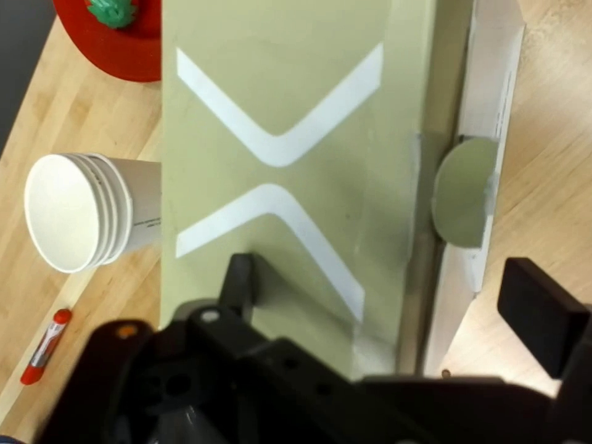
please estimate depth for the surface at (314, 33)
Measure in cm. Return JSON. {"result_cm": 13.0}
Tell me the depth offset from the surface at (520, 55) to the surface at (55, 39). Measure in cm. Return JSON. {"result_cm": 21.2}
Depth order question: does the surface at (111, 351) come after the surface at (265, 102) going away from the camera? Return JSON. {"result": false}
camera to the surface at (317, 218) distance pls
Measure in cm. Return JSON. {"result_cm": 13.9}
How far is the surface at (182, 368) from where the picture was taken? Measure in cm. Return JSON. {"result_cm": 11.0}
